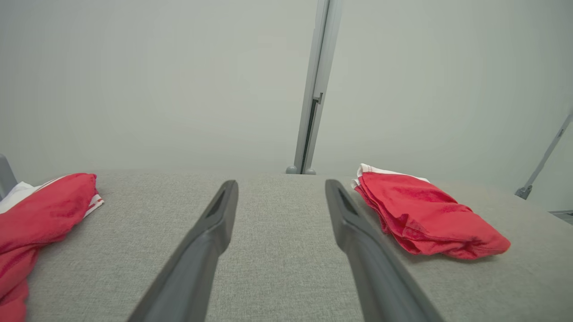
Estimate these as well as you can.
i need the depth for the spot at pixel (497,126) Maybe 82.3 centimeters.
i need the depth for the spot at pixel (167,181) Maybe 38.3 centimeters.
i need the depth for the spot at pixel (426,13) Maybe 61.8 centimeters.
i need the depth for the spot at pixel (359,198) Maybe 38.5 centimeters.
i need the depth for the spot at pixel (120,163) Maybe 70.9 centimeters.
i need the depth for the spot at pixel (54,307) Maybe 17.3 centimeters.
